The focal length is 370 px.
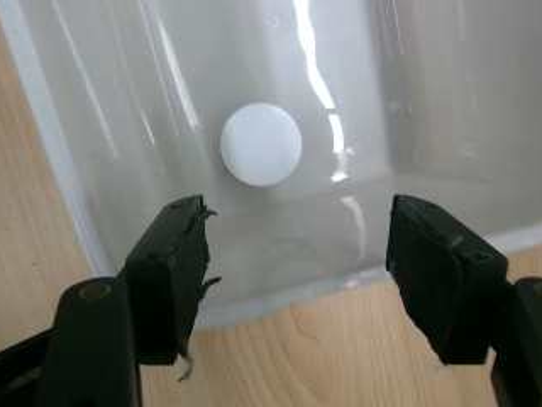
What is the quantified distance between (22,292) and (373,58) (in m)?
0.273

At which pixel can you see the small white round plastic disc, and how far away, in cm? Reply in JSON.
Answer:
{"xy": [261, 143], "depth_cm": 18.2}

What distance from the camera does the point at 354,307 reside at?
25.9 cm

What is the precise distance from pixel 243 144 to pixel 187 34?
8.7cm

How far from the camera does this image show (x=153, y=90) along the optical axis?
0.729 feet

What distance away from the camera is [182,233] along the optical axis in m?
0.083

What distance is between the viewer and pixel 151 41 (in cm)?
21.7

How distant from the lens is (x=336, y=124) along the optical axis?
0.233m

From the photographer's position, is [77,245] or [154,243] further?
[77,245]

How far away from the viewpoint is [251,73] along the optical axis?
224mm

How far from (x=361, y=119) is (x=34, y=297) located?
24.5 centimetres

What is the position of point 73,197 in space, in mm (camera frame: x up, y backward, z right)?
(2, -122, -66)

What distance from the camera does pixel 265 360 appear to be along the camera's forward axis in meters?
0.262

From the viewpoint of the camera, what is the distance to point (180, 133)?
228 mm

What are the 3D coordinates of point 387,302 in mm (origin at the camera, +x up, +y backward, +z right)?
(-70, -259, 82)

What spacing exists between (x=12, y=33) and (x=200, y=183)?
0.443 feet

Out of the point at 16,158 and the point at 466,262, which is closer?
the point at 466,262

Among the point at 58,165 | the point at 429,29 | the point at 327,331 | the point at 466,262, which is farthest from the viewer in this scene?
the point at 327,331
